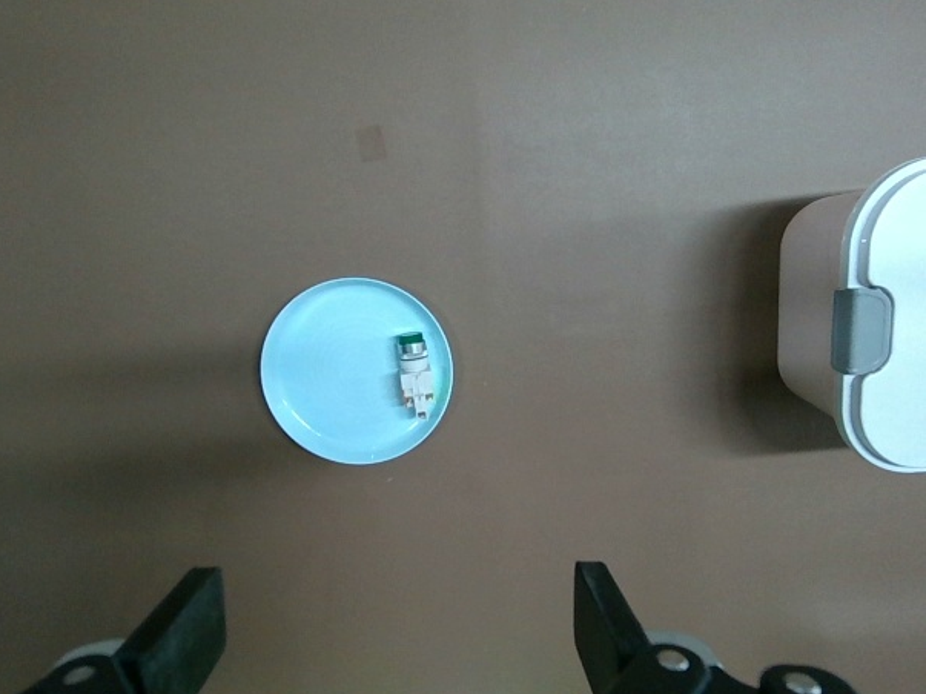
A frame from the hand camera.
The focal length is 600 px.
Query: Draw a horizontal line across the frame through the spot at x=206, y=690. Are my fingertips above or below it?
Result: above
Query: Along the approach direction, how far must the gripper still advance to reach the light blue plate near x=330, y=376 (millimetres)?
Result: 425
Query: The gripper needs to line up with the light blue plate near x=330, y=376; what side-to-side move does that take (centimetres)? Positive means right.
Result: -9.8
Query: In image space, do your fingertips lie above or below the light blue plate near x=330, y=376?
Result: below
